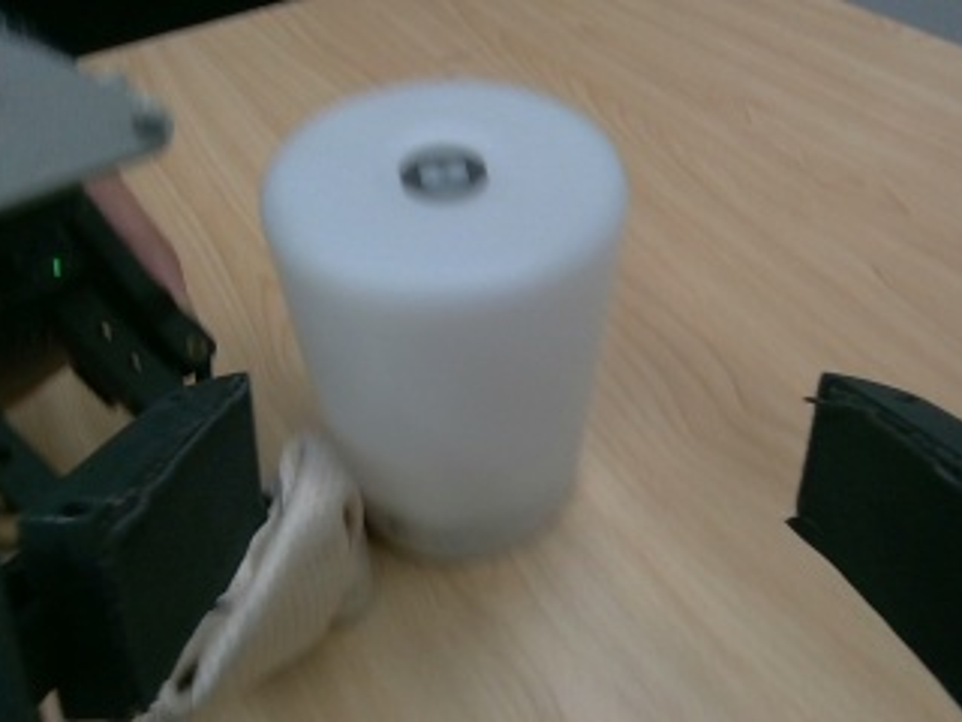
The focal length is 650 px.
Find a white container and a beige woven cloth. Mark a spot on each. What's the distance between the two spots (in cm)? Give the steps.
White container: pixel (446, 185), depth ≈ 14.2 cm
Beige woven cloth: pixel (299, 588), depth ≈ 16.0 cm
Difference across the image ≈ 10.1 cm
Depth difference = 16.0 − 14.2 = 1.8 cm
Straight-line distance = √(difference across the image² + depth difference²) = √(10.1² + 1.8²) = 10.3 cm
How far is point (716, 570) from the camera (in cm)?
20.9
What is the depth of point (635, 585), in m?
0.206
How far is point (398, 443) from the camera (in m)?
0.163
